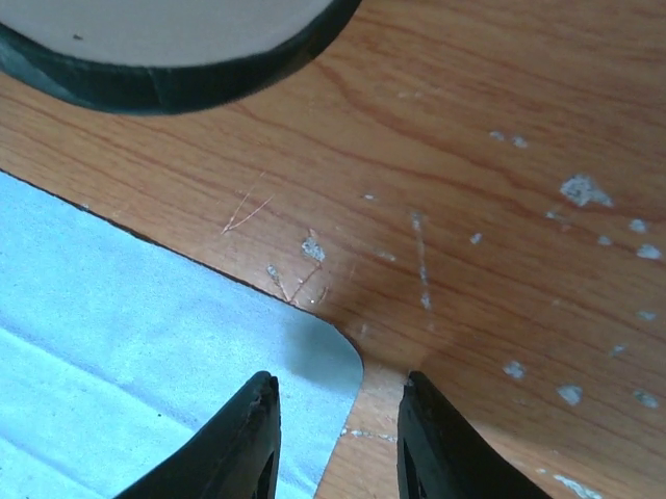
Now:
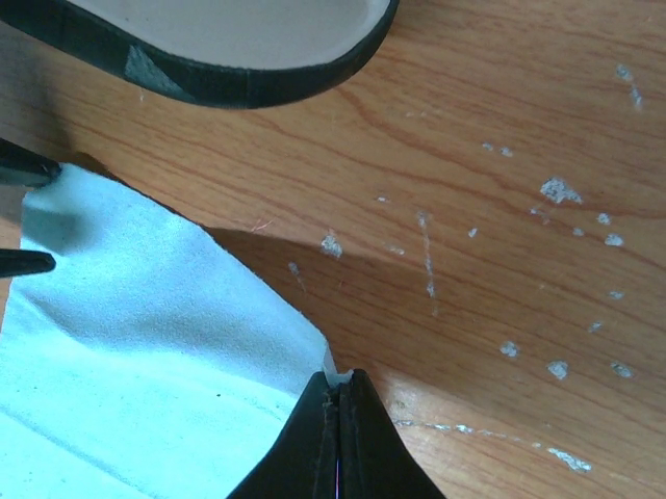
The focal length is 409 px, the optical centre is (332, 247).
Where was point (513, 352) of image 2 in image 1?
[519, 373]
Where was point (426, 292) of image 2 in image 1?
[420, 304]
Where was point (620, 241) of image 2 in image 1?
[657, 253]
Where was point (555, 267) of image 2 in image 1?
[573, 281]
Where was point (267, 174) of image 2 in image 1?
[238, 165]
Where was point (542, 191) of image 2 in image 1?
[563, 191]
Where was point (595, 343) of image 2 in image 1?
[616, 368]
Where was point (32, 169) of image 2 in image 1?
moved
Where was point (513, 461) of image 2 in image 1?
hidden
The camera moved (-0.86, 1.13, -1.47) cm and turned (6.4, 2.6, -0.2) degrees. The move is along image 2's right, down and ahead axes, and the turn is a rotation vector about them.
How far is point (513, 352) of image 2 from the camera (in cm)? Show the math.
Same point in image 1: (519, 373)
Lens distortion: small
Corrected for the turn = (519, 373) rotated by (-6.4, -2.6, 0.2) degrees = (504, 423)
Disparity in y = 423 − 352 = 71 px
Pixels from centre = 423 − 247 = 176 px
Depth = (focal length × move down − pixels from centre × move ahead) ÷ disparity = (409 × 1.13 − 176 × (-1.47)) ÷ 71 = (462.17 − (-258.72)) ÷ 71 = 720.89 ÷ 71 = 10.2 cm
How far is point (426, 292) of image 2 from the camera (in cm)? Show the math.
Same point in image 1: (420, 304)
Lens distortion: small
Corrected for the turn = (420, 304) rotated by (-6.4, -2.6, 0.2) degrees = (402, 351)
Disparity in y = 351 − 292 = 59 px
Pixels from centre = 351 − 247 = 104 px
Depth = (focal length × move down − pixels from centre × move ahead) ÷ disparity = (409 × 1.13 − 104 × (-1.47)) ÷ 59 = (462.17 − (-152.88)) ÷ 59 = 615.05 ÷ 59 = 10.4 cm
